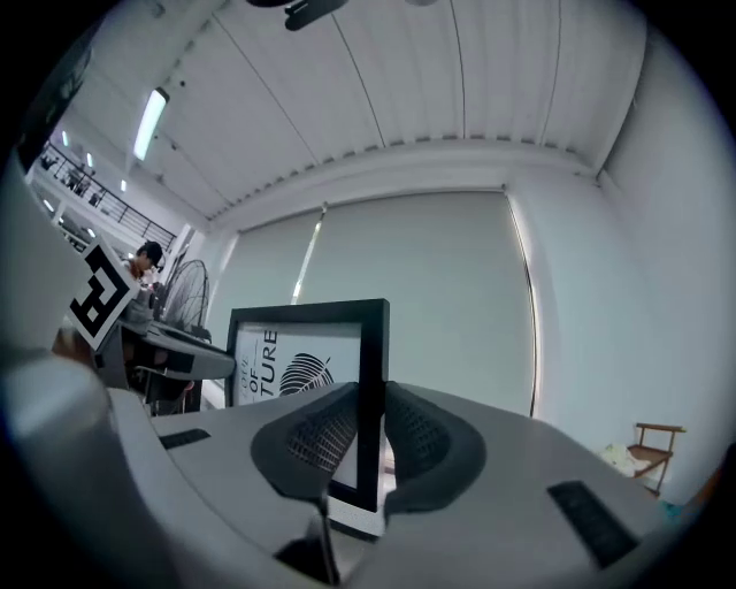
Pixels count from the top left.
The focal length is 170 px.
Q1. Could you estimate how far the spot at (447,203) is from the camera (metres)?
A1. Around 1.507 metres.

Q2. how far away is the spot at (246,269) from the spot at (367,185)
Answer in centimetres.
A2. Around 194.5 centimetres.

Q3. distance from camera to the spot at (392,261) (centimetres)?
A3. Around 146.4 centimetres.

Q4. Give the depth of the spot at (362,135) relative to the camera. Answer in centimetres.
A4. Around 147.4 centimetres.

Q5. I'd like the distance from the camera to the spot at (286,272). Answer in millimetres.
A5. Around 1841 millimetres.

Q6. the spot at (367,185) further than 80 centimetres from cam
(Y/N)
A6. Y.

